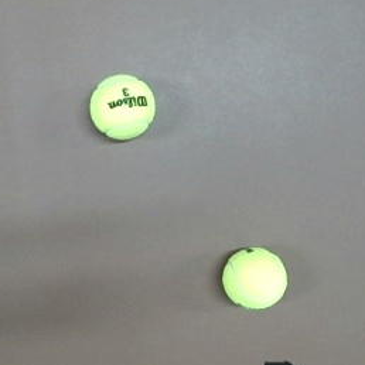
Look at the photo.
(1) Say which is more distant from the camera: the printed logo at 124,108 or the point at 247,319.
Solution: point at 247,319
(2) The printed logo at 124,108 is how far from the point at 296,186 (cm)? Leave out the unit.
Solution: 22.2
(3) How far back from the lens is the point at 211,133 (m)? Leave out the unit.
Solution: 0.622
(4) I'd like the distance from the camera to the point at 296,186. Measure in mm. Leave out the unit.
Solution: 636
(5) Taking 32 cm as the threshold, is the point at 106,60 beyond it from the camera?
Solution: yes
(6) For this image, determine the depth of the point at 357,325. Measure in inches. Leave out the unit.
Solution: 25.9
